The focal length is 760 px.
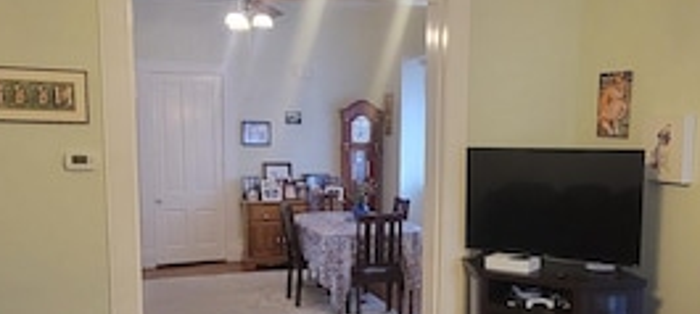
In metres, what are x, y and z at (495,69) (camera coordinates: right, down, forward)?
(0.85, -0.49, 4.34)

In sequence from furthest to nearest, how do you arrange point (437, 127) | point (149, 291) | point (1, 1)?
point (149, 291)
point (437, 127)
point (1, 1)

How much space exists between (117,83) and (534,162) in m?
2.15

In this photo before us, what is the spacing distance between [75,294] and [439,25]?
2.40 m

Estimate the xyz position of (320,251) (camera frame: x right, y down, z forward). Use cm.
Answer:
(-21, 75, 588)

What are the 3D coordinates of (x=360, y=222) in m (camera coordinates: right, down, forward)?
(0.10, 0.51, 5.69)

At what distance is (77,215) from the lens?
12.6 feet

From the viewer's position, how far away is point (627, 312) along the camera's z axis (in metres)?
3.62

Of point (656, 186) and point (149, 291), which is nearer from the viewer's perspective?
point (656, 186)

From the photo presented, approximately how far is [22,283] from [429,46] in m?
2.48

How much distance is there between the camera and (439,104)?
433 cm

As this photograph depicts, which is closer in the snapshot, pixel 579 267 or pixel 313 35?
pixel 579 267

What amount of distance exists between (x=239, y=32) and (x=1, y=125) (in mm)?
4620

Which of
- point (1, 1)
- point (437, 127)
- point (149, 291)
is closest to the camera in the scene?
point (1, 1)

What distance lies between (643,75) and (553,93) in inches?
25.5

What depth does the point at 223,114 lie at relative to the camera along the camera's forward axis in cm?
825

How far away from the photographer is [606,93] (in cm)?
416

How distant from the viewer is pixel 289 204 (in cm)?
765

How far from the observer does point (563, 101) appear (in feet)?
14.6

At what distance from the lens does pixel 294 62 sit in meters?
8.44

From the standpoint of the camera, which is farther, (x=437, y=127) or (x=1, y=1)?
(x=437, y=127)

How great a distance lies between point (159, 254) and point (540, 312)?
17.3 ft

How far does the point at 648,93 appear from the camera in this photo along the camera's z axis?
3851 millimetres
